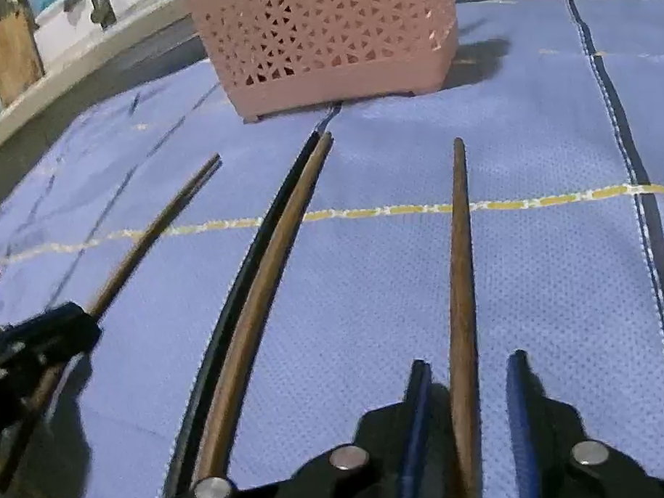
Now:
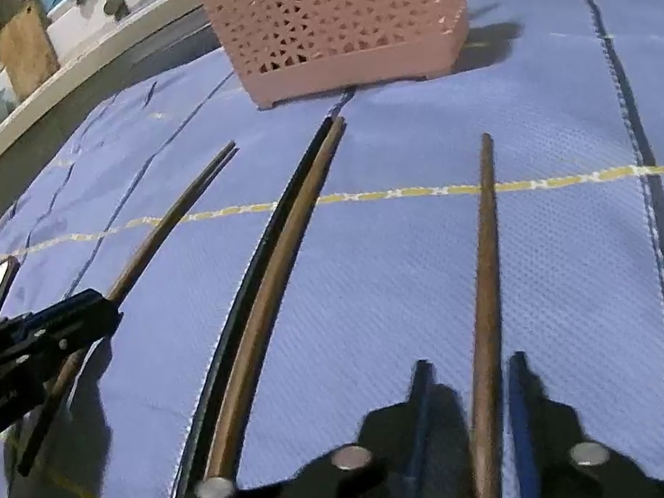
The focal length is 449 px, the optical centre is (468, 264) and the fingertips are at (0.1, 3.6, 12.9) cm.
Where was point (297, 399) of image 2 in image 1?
[284, 423]
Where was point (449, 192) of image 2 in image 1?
[439, 210]
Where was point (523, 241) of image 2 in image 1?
[517, 261]
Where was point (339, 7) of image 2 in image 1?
[328, 20]
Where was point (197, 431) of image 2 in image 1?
[181, 453]
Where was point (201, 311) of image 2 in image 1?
[183, 330]
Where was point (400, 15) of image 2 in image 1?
[389, 29]
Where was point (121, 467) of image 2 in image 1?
[102, 488]
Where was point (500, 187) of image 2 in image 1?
[492, 206]
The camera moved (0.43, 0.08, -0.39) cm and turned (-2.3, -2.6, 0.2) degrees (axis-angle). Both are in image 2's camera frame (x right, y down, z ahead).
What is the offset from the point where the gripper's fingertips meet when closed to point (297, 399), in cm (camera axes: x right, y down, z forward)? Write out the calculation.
Same point in image 1: (284, 423)
Lens distortion: too large to triangulate
Depth ≈ 13.6 cm
Right of the camera ≈ -5.7 cm
Down from the camera ≈ 4.5 cm
From the fingertips = (right, down, depth) - fingertips = (-5.7, 4.5, 13.6) - (0.1, 3.6, 12.9) = (-5.8, 0.9, 0.7) cm
Between the fingers? no
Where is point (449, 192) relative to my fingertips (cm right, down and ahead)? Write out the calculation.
Same point in image 1: (439, 210)
Lens distortion: small
Corrected for the turn = (439, 210) rotated by (2.3, 2.6, -0.2) degrees = (459, 192)
Parallax in x = 459 - 449 = 10 px
Pixels from centre = 459 - 468 = -9 px
Depth = (focal length · move right - pixels from centre · move ahead) / parallax = (449 · 0.43 - (-9) · (-0.39)) / 10 = (193.07 - 3.51) / 10 = 189.56 / 10 = 19.0 cm
Right of the camera = (x - centre x) · depth / focal length = (449 - 468) · 19.0 / 449 = -0.8 cm
Down from the camera = (y - centre y) · depth / focal length = (192 - 264) · 19.0 / 449 = -3.0 cm
From the fingertips = (right, down, depth) - fingertips = (-0.8, -3.0, 19.0) - (0.1, 3.6, 12.9) = (-0.9, -6.6, 6.1) cm
Between the fingers? no
